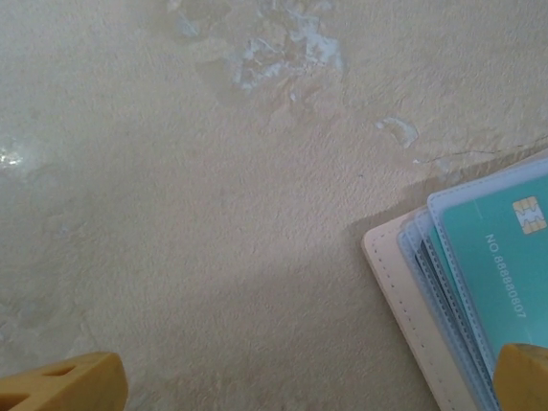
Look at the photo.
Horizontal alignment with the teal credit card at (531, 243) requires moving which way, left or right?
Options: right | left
right

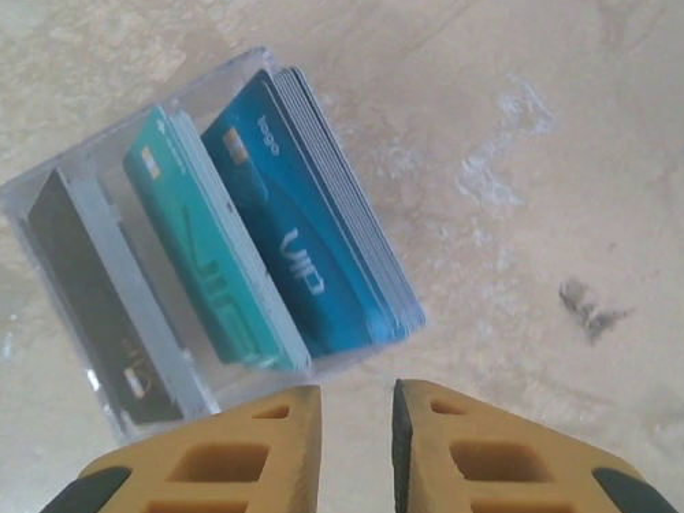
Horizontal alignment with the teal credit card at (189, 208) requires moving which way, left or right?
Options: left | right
left

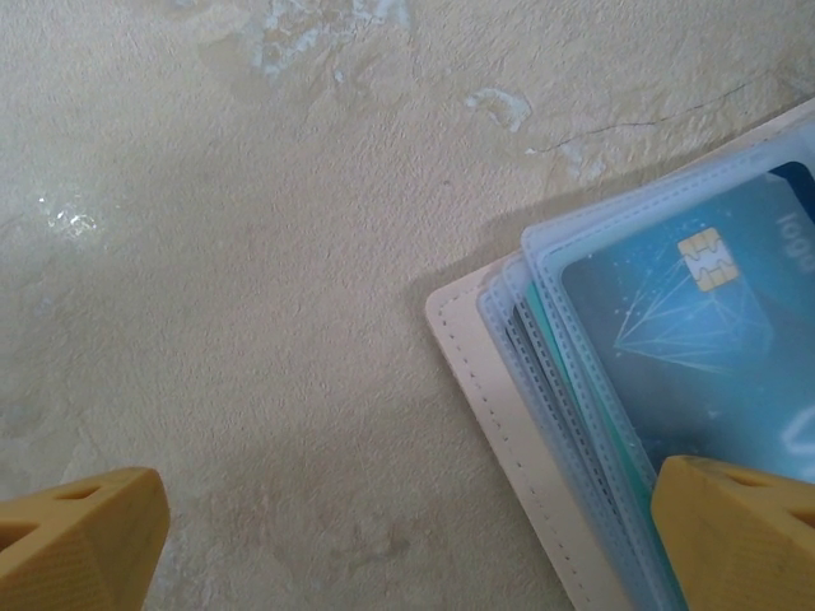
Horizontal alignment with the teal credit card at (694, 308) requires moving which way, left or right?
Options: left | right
right

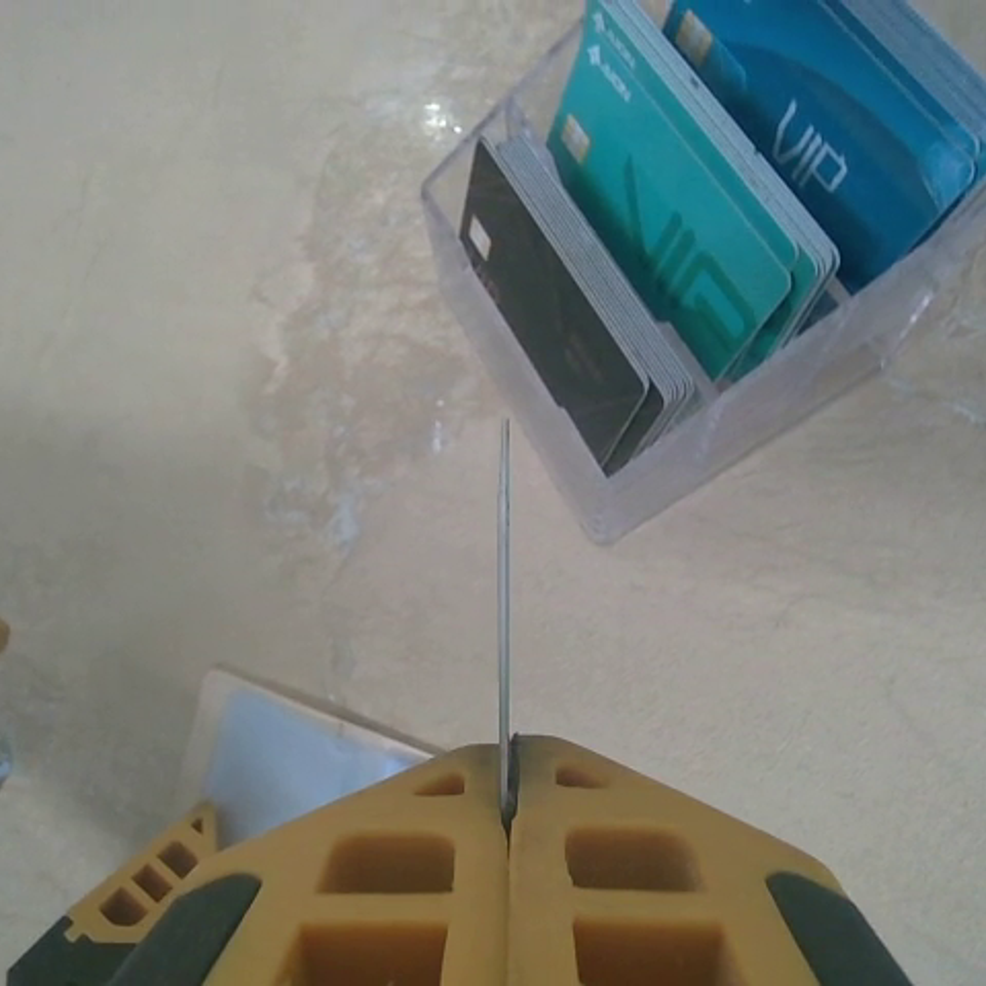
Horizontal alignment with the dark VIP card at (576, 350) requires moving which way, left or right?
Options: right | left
right

